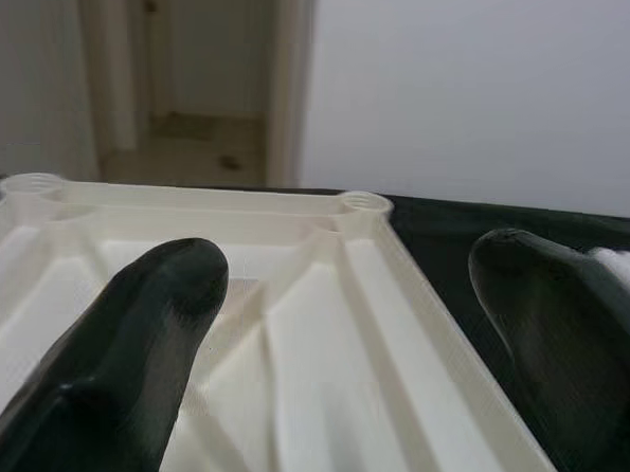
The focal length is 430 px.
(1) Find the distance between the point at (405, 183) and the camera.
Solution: 50.2 cm
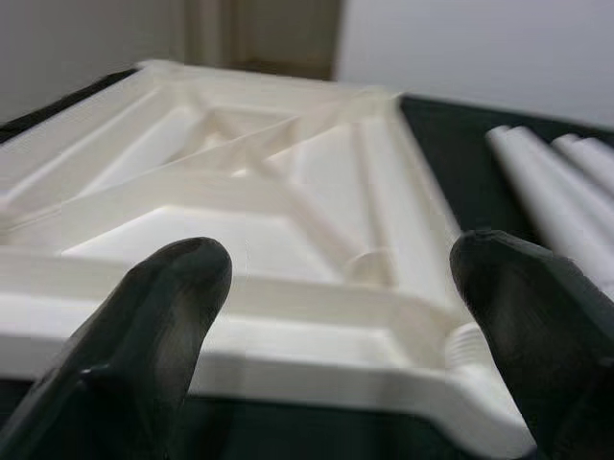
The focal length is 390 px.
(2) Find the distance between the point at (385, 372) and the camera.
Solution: 16.6 cm
